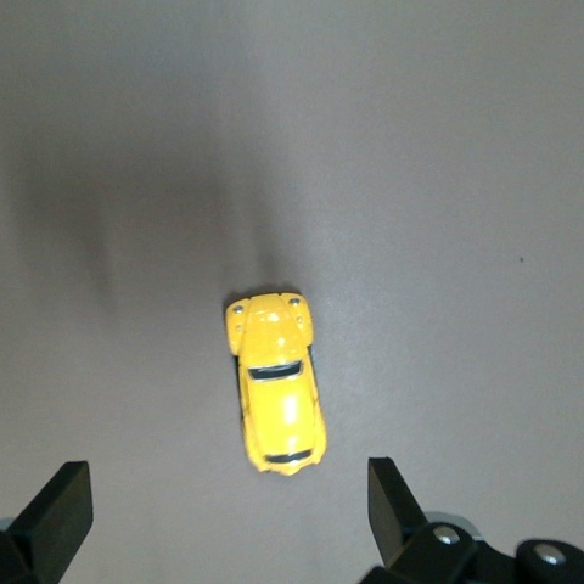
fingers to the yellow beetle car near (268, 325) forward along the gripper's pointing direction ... 6.6 cm
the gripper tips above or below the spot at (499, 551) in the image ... above
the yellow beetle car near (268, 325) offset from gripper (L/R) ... right by 1.4 cm
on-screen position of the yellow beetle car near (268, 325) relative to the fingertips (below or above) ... above
